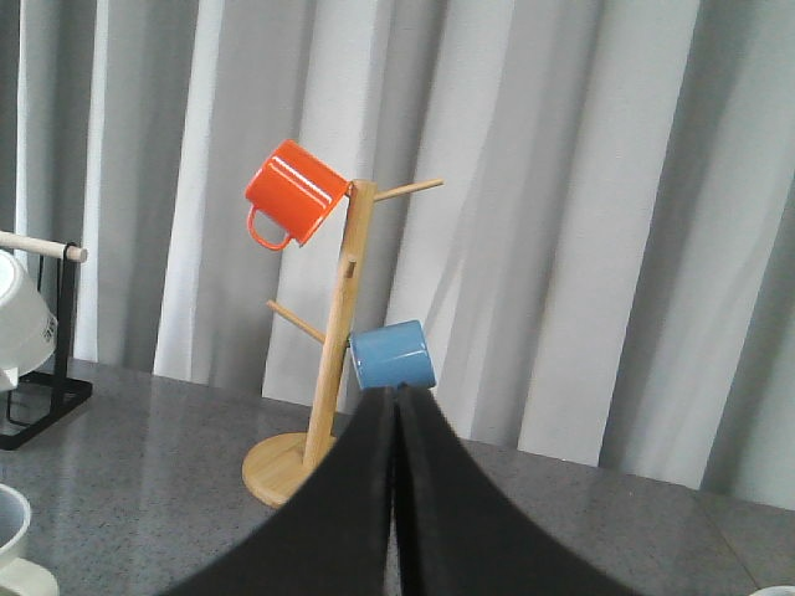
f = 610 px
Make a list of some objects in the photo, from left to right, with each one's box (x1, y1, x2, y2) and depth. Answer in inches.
1. black metal mug rack: [0, 243, 93, 451], 25.5 in
2. wooden mug tree: [242, 179, 443, 507], 22.9 in
3. red mug: [245, 139, 349, 251], 20.4 in
4. blue mug: [349, 320, 436, 390], 21.6 in

